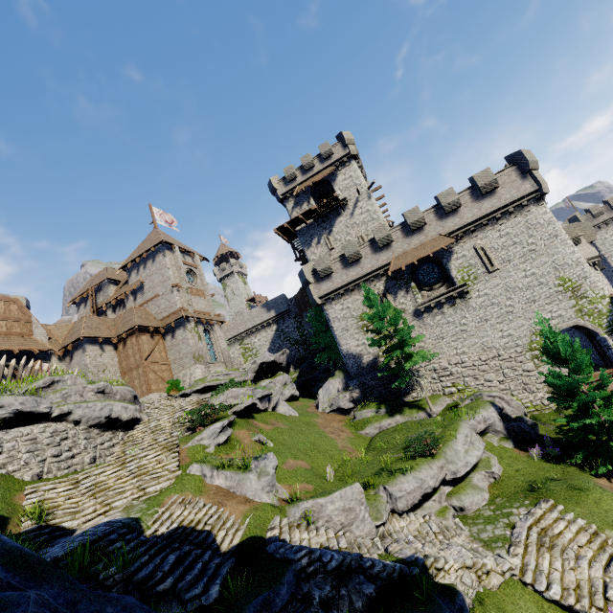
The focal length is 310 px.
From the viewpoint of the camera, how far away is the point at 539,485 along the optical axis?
13.4m

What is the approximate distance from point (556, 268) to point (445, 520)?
784 inches

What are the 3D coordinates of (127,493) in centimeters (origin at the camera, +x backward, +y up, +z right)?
(-1199, -733, -699)

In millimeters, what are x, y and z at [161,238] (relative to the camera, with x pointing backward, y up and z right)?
(-33500, 7380, -15860)

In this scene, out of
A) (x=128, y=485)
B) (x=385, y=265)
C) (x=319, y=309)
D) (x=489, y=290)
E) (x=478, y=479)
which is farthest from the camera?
(x=319, y=309)

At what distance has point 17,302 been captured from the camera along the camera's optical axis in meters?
23.8

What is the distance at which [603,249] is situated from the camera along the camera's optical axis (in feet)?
157

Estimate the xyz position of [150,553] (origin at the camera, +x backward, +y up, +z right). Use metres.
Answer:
(-8.11, -6.53, -4.12)

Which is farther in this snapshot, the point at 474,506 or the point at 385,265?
the point at 385,265

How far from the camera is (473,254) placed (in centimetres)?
2508

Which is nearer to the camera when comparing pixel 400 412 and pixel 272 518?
pixel 272 518

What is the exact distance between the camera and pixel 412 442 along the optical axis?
51.2ft

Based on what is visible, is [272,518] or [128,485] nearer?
[272,518]

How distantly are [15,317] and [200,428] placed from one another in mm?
18625

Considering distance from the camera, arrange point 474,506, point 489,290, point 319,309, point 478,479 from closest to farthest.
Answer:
point 474,506 < point 478,479 < point 489,290 < point 319,309

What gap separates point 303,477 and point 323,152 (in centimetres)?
3460

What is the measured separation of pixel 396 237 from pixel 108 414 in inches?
976

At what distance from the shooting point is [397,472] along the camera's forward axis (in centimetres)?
1415

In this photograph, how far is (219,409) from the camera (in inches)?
654

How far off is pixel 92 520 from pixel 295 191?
34961 millimetres

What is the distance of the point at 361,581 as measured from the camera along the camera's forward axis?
8078 millimetres

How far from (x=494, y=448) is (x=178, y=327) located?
27991 mm

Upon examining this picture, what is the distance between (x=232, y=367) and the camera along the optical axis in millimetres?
34344
